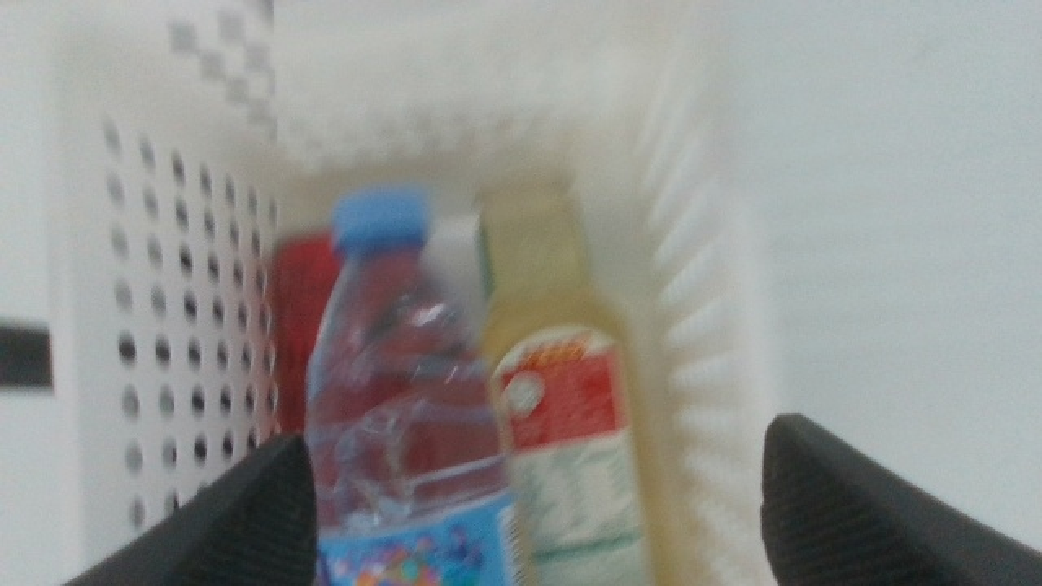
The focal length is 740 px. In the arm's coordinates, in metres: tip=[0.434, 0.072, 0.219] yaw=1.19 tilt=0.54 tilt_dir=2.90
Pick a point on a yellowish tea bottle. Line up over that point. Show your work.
Yellowish tea bottle: at (560, 406)
Spot straight below the gripper: (569, 447)
Gap right in the picture ≈ -0.002 m
Gap up in the picture ≈ 0.013 m
Picture right, in the arm's axes = (cos(yaw), sin(yaw)) = (cos(1.19), sin(1.19)) = (0.372, 0.928)
Picture up, in the arm's axes = (-sin(yaw), cos(yaw)) = (-0.928, 0.372)
Move = gap right · picture right + gap up · picture up = -0.002 · (0.372, 0.928) + 0.013 · (-0.928, 0.372) = (-0.013, 0.003) m
New position = tip + move = (0.434, 0.072) + (-0.013, 0.003) = (0.421, 0.075) m
Length of the move = √((-0.013)² + 0.003²) = 0.013 m
Lined up before moving (within 0.02 m)? 0.013 < 0.02, so yes
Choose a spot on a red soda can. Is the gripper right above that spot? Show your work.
Red soda can: at (302, 301)
Spot straight below the gripper: (569, 447)
Gap right in the picture ≈ -0.102 m
Gap up in the picture ≈ 0.057 m
Picture right, in the arm's axes = (cos(yaw), sin(yaw)) = (cos(1.19), sin(1.19)) = (0.372, 0.928)
Picture up, in the arm's axes = (-sin(yaw), cos(yaw)) = (-0.928, 0.372)
Move = gap right · picture right + gap up · picture up = -0.102 · (0.372, 0.928) + 0.057 · (-0.928, 0.372) = (-0.091, -0.073) m
New position = tip + move = (0.434, 0.072) + (-0.091, -0.073) = (0.343, -0.001) m
Length of the move = √((-0.091)² + (-0.073)²) = 0.117 m
Lined up (within 0.02 m)? 0.117 ≥ 0.02, so no
